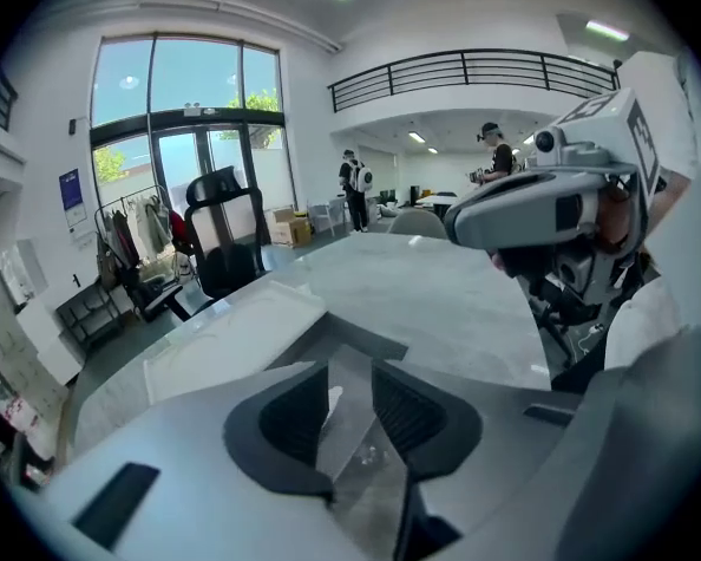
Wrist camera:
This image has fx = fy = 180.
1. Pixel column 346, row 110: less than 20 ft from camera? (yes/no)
yes
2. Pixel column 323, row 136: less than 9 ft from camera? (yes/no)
no
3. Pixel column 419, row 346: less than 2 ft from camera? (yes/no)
yes
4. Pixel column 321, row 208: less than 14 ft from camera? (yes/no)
yes
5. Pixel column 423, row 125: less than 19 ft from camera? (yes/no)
yes
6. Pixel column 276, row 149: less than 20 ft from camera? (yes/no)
yes
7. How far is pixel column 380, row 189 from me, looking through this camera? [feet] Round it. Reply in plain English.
18 ft, roughly.
